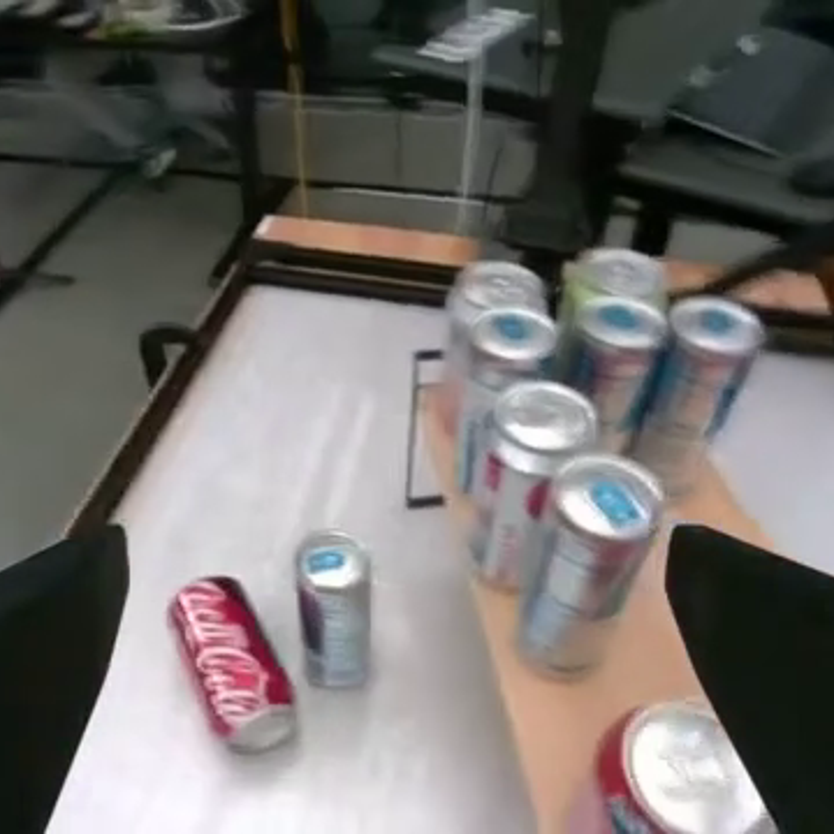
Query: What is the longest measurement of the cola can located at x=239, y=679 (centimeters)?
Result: 12.8 centimeters
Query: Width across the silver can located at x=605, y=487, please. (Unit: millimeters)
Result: 42 millimeters
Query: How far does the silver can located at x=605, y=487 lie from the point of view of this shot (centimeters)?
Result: 35.2 centimeters
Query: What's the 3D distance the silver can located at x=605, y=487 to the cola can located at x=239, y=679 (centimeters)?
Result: 29.0 centimeters
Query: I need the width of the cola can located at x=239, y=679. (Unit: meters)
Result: 0.059 meters
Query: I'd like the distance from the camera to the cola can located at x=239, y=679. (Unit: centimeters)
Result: 51.6 centimeters
